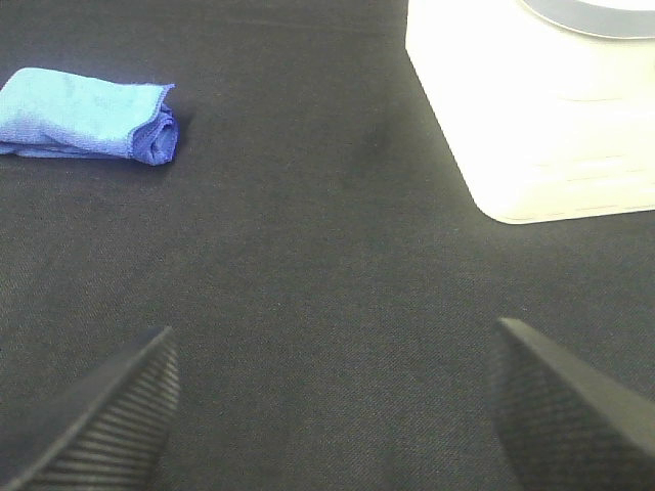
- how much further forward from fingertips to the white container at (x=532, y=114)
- approximately 24.7 centimetres
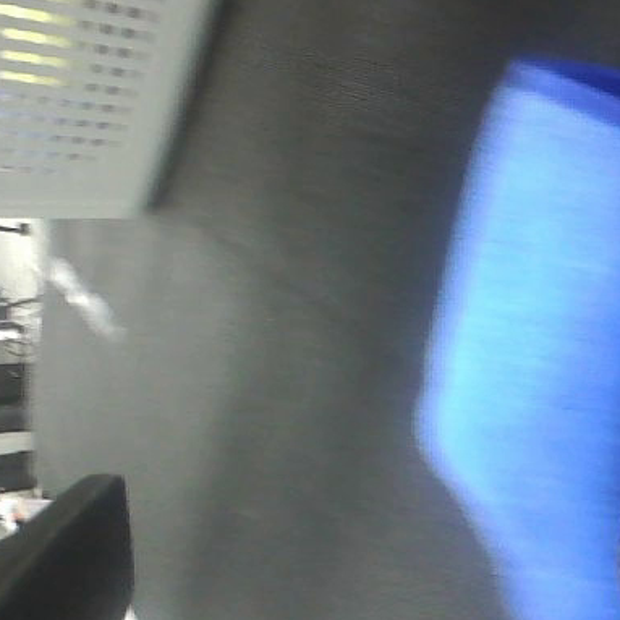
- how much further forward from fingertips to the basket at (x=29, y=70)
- approximately 25.5 centimetres
